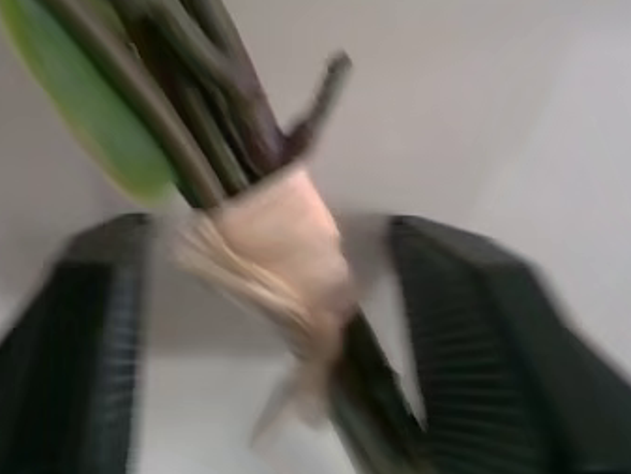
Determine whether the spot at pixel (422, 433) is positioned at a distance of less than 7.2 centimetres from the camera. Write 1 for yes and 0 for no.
0
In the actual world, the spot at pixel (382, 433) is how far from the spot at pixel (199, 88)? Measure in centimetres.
Around 4.9 centimetres.
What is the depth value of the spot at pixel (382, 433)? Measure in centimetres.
Around 9.8 centimetres.
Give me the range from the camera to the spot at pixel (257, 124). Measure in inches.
Around 3.6 inches.
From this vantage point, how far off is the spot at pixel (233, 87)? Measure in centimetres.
Around 8.8 centimetres.
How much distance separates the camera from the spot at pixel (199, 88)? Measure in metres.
Around 0.088 metres.
